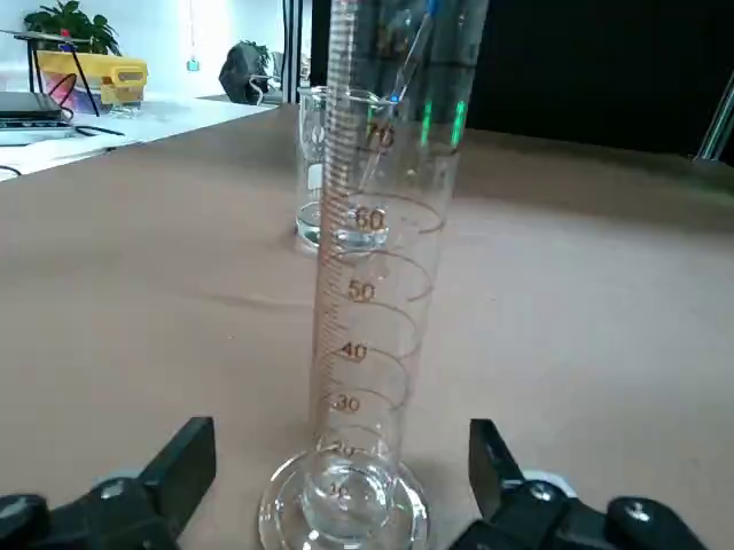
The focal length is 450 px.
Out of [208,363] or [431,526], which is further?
[208,363]

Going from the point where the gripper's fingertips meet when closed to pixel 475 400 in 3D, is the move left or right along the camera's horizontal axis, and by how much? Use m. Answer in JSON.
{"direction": "right", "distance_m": 0.062}

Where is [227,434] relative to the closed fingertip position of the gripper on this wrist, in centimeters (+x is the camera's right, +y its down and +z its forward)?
(-5.1, 1.4, 3.0)

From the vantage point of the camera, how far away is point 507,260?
1.296 ft

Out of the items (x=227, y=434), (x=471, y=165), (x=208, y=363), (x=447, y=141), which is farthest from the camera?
(x=471, y=165)

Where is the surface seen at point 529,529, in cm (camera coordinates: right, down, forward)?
(2.9, 4.5, 8.0)

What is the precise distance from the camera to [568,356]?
267 millimetres

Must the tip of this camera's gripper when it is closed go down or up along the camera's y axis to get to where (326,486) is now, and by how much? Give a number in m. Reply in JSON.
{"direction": "down", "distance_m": 0.026}

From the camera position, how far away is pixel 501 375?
24.5cm

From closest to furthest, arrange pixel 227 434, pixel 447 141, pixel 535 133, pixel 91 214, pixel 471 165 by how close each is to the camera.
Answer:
pixel 447 141 < pixel 227 434 < pixel 91 214 < pixel 471 165 < pixel 535 133

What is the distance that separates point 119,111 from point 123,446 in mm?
897

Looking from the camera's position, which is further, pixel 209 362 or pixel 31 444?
pixel 209 362

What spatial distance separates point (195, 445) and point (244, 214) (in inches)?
13.06

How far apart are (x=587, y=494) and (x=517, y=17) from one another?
1241 mm

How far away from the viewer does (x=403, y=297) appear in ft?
0.379

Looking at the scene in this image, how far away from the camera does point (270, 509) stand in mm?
158

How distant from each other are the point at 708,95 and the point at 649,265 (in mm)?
1082

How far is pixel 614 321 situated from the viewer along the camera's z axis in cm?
31.4

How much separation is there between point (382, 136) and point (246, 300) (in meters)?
0.212

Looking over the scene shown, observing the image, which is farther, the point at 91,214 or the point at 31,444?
the point at 91,214

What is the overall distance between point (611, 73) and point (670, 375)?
116.9 centimetres

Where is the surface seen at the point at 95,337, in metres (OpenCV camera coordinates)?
(-0.145, 0.030, 0.235)

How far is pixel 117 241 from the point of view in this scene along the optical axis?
0.345m

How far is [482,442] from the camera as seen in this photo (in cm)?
12.3

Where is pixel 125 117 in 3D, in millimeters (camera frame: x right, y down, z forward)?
(-452, -305, 820)

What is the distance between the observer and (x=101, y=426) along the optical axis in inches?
7.19

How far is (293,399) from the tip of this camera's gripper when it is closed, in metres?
0.060
